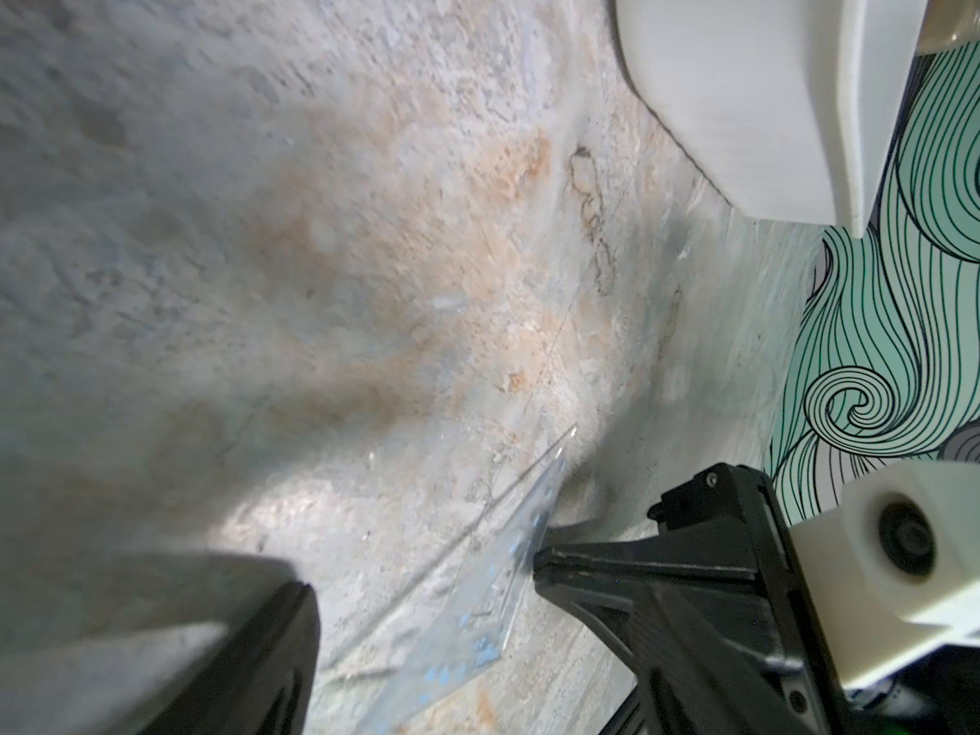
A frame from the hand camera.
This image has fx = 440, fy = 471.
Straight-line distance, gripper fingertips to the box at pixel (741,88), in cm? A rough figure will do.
Roughly 15 cm.
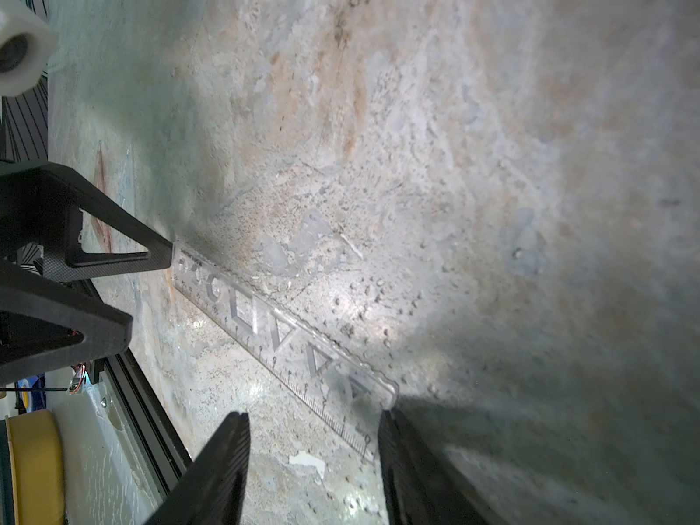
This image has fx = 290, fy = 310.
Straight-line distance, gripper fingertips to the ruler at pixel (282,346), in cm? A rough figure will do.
Roughly 4 cm.
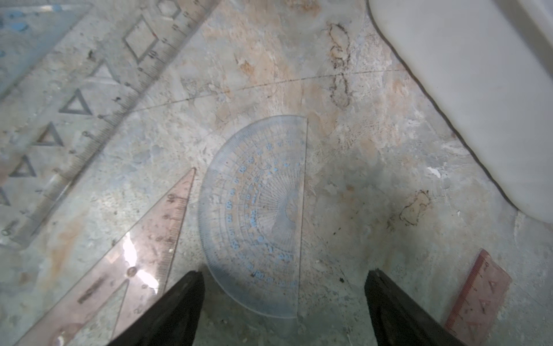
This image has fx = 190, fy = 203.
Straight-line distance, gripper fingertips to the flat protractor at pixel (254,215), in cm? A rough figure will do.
Roughly 3 cm.
